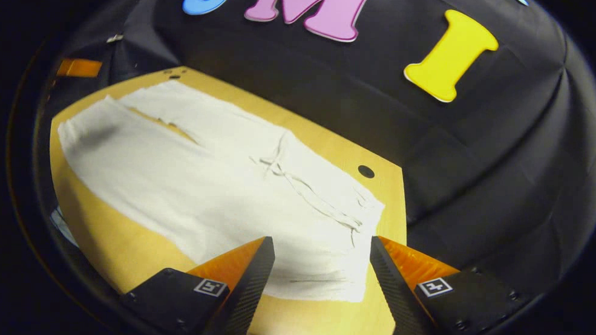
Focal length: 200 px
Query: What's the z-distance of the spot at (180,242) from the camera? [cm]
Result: About 22.8 centimetres.
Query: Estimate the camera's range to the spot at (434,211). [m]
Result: About 0.589 metres.
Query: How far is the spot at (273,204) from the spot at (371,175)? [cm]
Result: About 30.5 centimetres.
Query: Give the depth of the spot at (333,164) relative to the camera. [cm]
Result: About 49.2 centimetres.
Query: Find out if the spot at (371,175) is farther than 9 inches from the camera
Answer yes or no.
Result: Yes.
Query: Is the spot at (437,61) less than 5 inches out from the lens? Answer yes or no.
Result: No.
